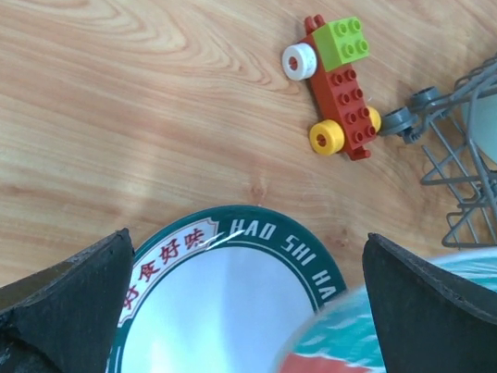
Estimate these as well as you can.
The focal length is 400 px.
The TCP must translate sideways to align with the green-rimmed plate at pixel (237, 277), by 9 millimeters to the left.
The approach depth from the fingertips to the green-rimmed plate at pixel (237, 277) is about 48 millimeters.
